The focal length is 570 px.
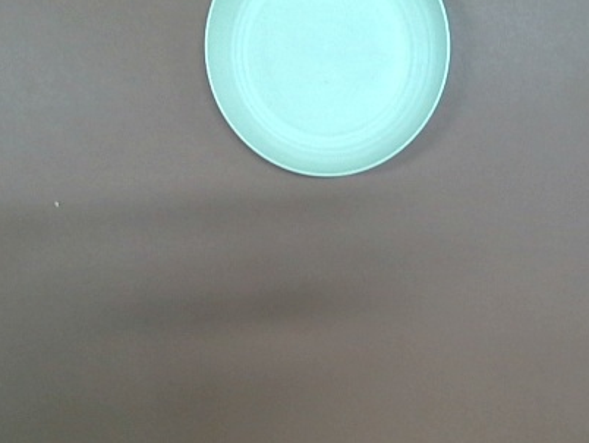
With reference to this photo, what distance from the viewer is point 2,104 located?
0.61 meters

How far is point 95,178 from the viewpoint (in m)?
0.61

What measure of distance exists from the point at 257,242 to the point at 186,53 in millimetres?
197

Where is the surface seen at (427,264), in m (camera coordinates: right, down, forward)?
(0.137, 0.045, 0.572)

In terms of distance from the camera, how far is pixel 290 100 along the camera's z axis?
557 mm

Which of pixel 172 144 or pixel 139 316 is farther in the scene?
pixel 139 316

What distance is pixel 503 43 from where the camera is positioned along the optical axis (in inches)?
20.45

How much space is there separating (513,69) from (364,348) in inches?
12.52

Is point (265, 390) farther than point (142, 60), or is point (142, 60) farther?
point (265, 390)

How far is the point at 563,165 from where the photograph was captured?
530 millimetres

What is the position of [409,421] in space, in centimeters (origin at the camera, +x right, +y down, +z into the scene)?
(12.8, 22.3, 61.0)

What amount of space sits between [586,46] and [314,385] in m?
0.44

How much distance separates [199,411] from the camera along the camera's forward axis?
650 millimetres

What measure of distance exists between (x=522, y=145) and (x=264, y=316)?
317 mm

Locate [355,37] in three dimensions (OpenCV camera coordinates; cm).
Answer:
(5.8, -17.1, 53.8)

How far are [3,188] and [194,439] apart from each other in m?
0.35

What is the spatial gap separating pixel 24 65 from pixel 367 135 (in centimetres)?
34.9

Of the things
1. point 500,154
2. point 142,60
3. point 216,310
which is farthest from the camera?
point 216,310

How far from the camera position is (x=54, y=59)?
59.4cm

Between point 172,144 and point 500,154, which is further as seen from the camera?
point 172,144

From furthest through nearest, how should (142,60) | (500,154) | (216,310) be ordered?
(216,310) > (142,60) > (500,154)

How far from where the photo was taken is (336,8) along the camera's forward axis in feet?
1.76

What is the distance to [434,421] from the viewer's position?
0.61m
